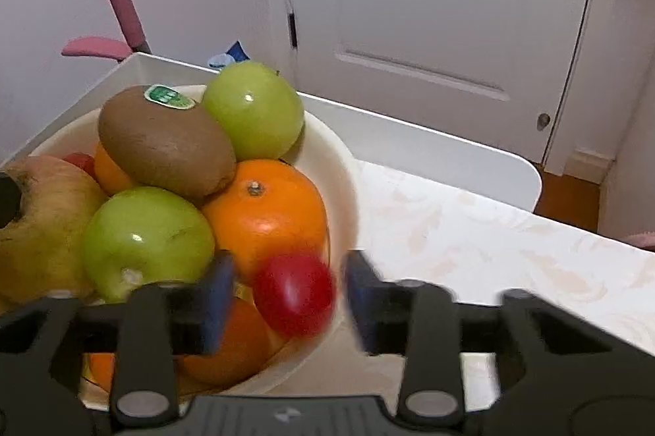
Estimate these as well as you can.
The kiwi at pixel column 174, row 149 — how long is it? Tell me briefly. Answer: It's about 6.1 centimeters long.
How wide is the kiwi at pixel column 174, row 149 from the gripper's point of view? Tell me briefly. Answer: Just about 3.3 centimeters.
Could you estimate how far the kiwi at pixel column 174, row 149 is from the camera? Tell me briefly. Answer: It's 18.3 centimeters away.
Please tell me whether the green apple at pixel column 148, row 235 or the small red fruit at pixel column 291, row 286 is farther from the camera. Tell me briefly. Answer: The green apple, it's more distant.
